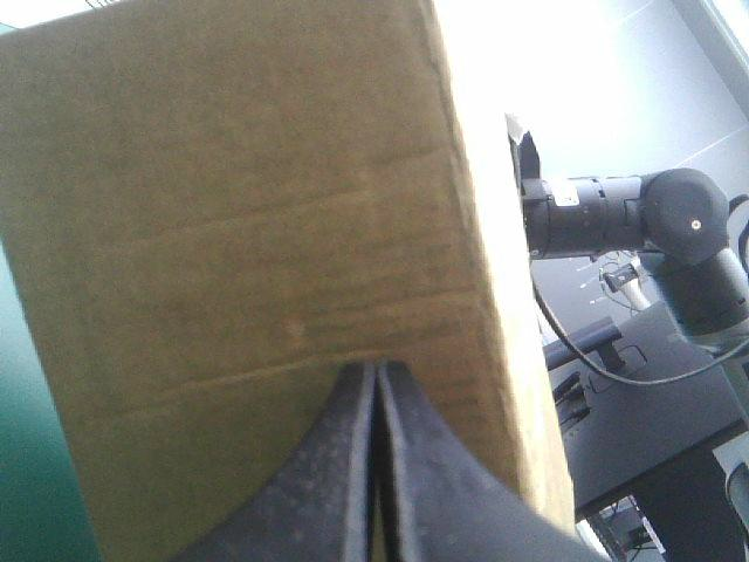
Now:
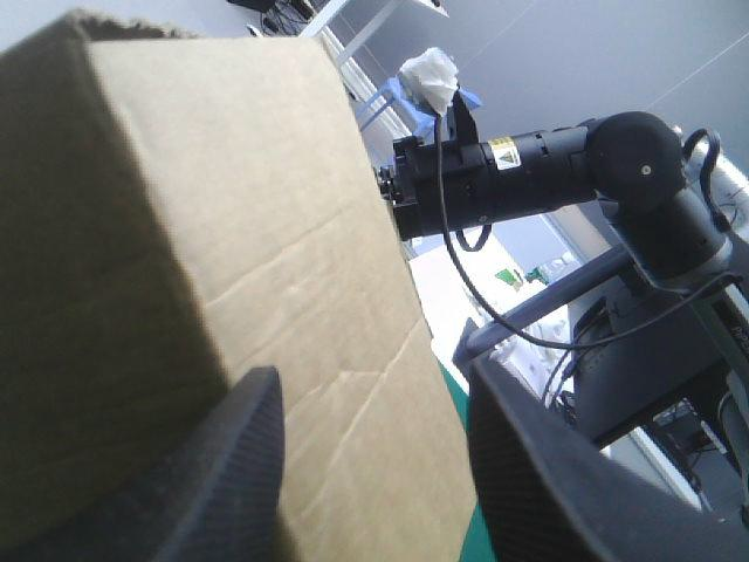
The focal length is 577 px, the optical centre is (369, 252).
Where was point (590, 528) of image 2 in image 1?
on the gripper
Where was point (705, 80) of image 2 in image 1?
hidden
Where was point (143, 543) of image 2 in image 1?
on the gripper
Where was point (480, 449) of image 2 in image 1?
on the gripper
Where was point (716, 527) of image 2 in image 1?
on the gripper
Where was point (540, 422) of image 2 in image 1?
on the gripper
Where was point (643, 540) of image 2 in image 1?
on the gripper
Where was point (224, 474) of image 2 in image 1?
on the gripper
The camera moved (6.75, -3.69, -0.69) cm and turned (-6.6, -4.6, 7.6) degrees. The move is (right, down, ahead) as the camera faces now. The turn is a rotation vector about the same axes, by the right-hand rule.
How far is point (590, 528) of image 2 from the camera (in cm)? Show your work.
In image 1: it moves with the camera, so can't triangulate
Depth ≈ 6.3 cm
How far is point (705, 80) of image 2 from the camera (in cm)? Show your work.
In image 1: hidden, so can't triangulate
Depth ≈ 265.6 cm
